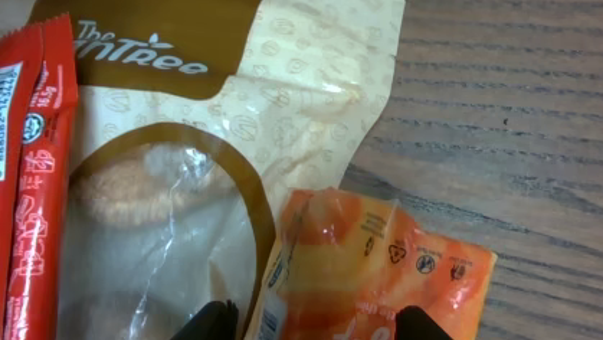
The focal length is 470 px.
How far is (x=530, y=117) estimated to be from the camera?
0.139 meters

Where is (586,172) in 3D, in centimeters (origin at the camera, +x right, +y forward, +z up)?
(8.5, 13.5, -0.1)

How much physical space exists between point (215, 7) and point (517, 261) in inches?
4.58

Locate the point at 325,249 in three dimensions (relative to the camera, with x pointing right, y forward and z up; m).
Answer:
(0.005, 0.103, -0.017)

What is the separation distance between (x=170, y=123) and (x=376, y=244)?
0.059 meters

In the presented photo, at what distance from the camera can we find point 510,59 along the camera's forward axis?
14.3 centimetres

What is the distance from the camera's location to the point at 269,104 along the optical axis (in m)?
0.124

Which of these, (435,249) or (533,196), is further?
(533,196)

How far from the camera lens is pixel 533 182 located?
13.6 cm

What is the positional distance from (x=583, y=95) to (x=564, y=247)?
4.7 centimetres

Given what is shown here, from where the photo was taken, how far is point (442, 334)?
0.077 meters

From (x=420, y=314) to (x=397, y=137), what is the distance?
0.069m

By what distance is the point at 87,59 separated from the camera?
0.422ft

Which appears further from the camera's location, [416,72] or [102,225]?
[416,72]

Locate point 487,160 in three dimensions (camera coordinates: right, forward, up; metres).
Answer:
(0.056, 0.138, 0.003)

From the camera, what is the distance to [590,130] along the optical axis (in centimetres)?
13.6

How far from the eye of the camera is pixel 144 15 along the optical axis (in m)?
0.141

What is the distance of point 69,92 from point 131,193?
0.095ft

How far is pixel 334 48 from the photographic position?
0.447ft

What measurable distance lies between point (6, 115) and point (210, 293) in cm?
6.7
